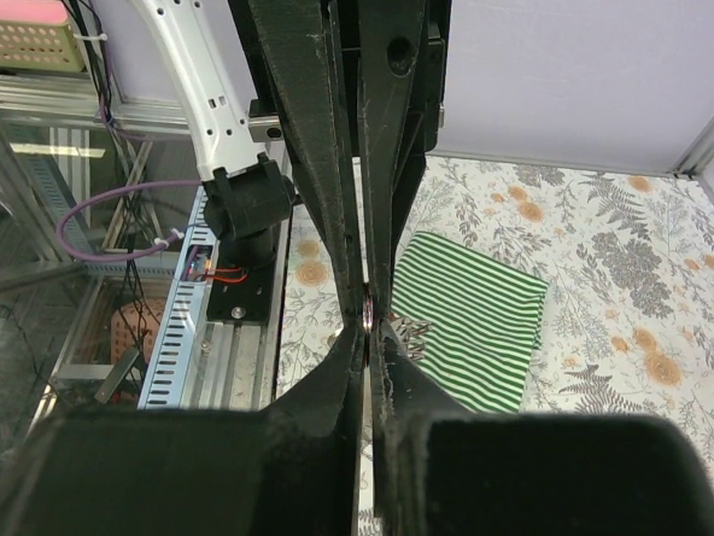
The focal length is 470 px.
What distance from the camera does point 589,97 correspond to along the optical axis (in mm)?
760

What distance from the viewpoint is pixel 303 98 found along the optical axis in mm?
132

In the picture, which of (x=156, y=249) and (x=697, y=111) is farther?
(x=697, y=111)

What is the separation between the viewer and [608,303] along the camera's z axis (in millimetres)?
621

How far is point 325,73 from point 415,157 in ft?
0.208

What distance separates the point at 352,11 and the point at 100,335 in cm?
99.8

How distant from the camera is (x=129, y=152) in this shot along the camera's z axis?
0.756 m

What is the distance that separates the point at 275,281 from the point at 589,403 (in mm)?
393

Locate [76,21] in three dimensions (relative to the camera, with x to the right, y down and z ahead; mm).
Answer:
(-381, -336, 647)

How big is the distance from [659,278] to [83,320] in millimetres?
1045

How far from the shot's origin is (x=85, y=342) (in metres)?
0.944

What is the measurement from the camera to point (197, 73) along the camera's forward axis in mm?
440

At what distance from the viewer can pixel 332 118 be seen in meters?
0.133

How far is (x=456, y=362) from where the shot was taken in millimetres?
532

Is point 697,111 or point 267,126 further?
point 697,111

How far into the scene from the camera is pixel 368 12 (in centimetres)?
12.3

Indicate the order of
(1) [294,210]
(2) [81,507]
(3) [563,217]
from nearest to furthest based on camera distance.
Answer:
(2) [81,507] < (1) [294,210] < (3) [563,217]

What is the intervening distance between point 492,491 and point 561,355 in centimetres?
59.1

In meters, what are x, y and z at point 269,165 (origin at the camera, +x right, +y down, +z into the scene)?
(-0.089, -0.105, 0.488)

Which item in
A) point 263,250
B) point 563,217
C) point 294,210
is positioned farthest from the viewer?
point 563,217

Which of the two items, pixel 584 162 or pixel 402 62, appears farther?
pixel 584 162

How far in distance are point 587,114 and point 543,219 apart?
0.231 meters

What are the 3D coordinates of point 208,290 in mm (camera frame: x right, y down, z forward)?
(-176, 26, 566)
